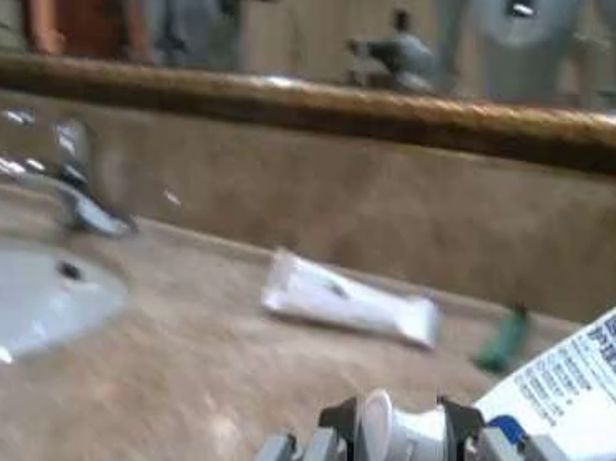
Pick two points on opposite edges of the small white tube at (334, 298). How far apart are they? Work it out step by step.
Physical span: about 17.9 cm
Endpoints: (269, 279), (437, 330)
Span in the image = sqrt((437 - 269)^2 + (330 - 279)^2) = 176 px
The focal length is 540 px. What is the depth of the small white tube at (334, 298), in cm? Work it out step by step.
Distance = focal length * physical span / span in the image = 540 * 17.9 / 176 = 54.9 cm
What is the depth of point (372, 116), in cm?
65.3
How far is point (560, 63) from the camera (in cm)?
133.0
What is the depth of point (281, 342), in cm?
51.5
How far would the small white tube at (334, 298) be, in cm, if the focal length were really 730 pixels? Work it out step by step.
Distance = focal length * physical span / span in the image = 730 * 17.9 / 176 = 74.2 cm
